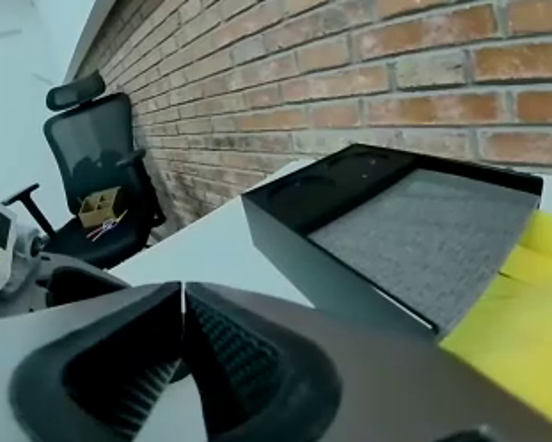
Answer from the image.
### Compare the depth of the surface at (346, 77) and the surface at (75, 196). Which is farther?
the surface at (75, 196)

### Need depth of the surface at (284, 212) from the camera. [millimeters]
approximately 287 mm

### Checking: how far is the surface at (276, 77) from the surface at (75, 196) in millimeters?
approximately 1179 mm

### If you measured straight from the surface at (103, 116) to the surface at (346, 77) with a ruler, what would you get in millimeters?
approximately 1157 mm

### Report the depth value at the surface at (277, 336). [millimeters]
approximately 83 mm

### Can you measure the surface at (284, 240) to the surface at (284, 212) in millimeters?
approximately 31 mm

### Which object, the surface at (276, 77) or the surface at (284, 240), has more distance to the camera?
the surface at (276, 77)

